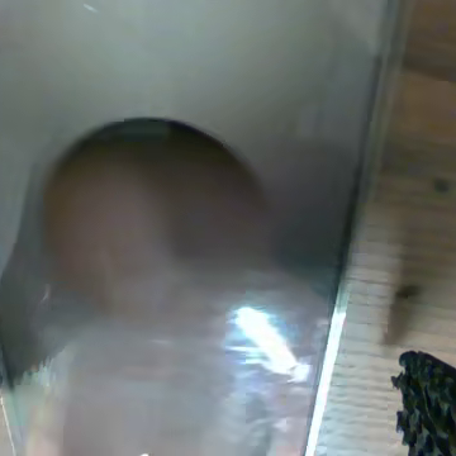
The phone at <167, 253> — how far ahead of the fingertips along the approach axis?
10 millimetres
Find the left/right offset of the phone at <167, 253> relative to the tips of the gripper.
left: 8 millimetres
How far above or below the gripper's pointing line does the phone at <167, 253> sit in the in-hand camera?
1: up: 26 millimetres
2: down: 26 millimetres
1: up: 26 millimetres
